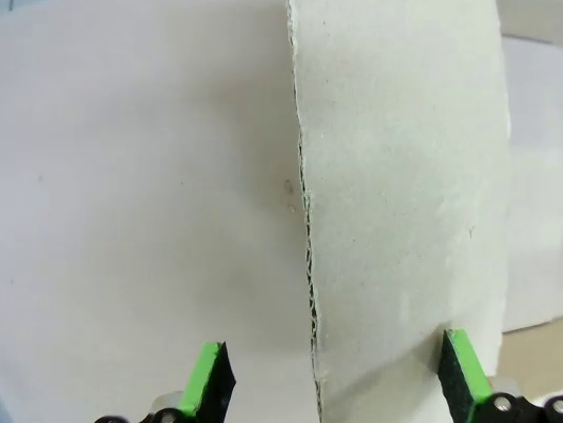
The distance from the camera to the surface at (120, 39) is 24.3 cm.
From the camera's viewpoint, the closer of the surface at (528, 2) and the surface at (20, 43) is the surface at (528, 2).
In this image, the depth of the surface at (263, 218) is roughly 26.6 cm.
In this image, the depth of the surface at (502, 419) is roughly 7.9 cm.
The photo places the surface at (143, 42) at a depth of 24.3 cm.
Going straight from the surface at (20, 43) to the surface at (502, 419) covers 36.4 cm.
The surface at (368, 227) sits 13.0 cm from the camera.
